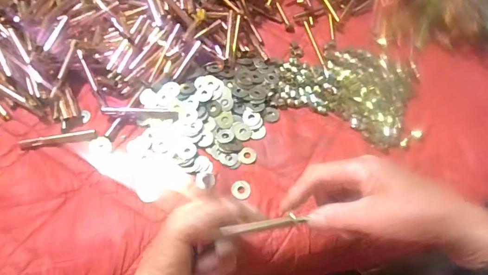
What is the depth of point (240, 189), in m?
0.403
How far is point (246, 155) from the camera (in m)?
0.427
